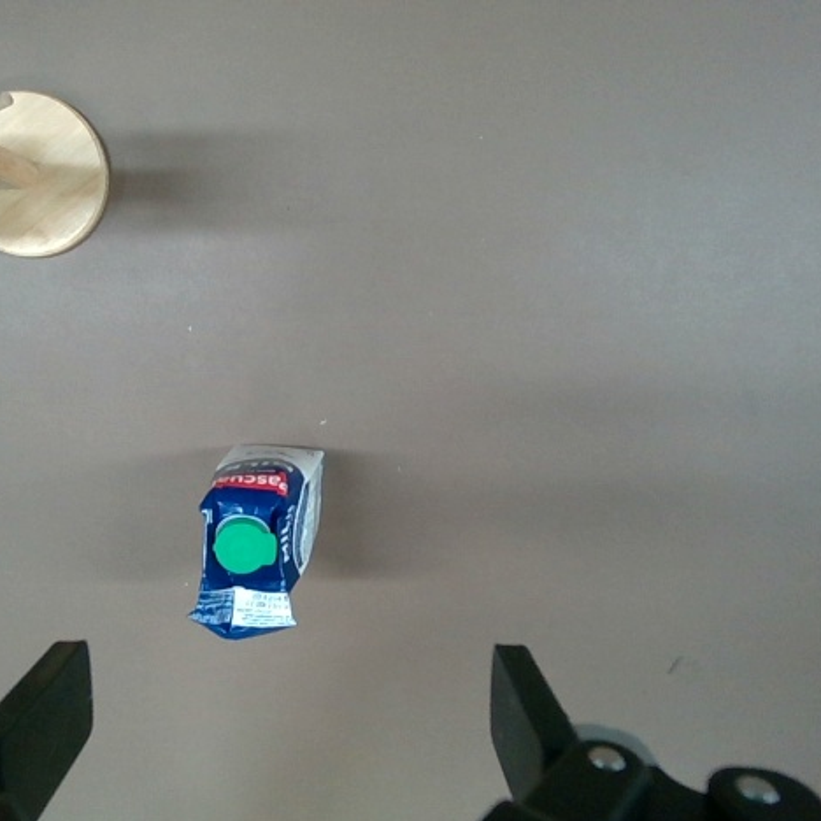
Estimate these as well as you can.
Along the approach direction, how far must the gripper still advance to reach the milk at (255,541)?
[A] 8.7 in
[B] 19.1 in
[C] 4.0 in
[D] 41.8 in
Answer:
[A] 8.7 in
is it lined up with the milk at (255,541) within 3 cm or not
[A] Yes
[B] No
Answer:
[B] No
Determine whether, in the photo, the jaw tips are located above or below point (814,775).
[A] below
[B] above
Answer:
[B] above
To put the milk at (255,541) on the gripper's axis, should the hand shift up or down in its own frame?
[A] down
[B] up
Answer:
[A] down
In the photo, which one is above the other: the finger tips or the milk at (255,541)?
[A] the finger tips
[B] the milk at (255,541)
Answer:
[B] the milk at (255,541)
